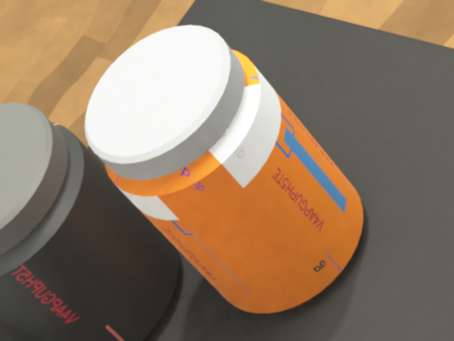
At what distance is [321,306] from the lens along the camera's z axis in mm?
753

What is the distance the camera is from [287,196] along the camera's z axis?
719mm

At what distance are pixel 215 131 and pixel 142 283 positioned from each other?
114 mm

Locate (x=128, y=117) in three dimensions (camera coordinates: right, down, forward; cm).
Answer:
(-3.8, -2.0, 70.6)

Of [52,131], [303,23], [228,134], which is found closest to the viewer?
[228,134]

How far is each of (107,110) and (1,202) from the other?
2.37 inches

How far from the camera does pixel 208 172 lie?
2.276 ft

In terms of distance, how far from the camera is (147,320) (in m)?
0.785

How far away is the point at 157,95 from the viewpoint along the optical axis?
70.4 cm

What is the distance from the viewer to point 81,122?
245.9 centimetres

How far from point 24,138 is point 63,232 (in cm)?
4.3

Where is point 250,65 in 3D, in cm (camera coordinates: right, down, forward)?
(0.9, -4.1, 71.6)

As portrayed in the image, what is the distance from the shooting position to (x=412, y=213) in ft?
2.485

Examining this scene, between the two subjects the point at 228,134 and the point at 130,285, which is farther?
the point at 130,285

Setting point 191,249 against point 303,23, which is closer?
point 191,249

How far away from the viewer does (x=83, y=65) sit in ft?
8.301

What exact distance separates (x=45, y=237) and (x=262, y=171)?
0.315 ft

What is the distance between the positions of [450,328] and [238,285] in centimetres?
8.9

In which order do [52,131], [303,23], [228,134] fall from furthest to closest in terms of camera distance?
1. [303,23]
2. [52,131]
3. [228,134]

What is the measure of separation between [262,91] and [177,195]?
52 millimetres

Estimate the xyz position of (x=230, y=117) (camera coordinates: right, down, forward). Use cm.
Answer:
(0.1, -2.0, 69.3)

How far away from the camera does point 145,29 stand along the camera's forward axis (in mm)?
2505
